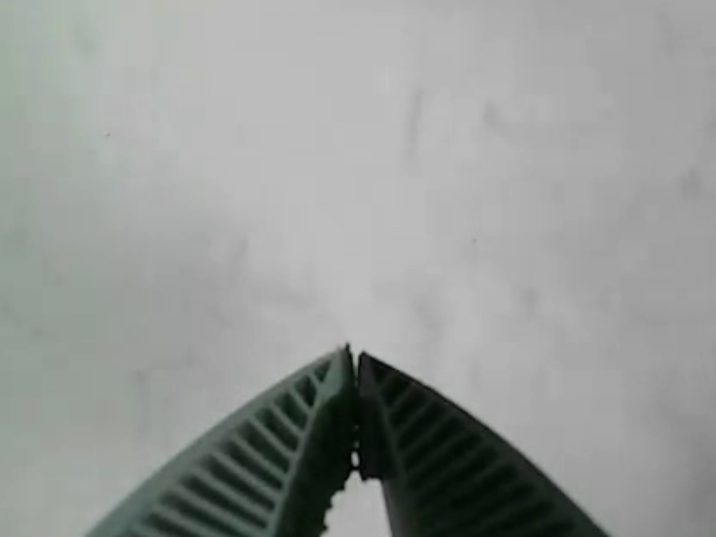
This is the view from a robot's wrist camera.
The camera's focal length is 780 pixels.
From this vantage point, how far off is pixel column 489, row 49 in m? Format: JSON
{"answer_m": 0.169}
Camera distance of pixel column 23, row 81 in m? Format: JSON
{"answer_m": 0.181}
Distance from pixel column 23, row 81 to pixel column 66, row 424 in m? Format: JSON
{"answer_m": 0.079}
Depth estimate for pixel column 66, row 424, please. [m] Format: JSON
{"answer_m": 0.180}
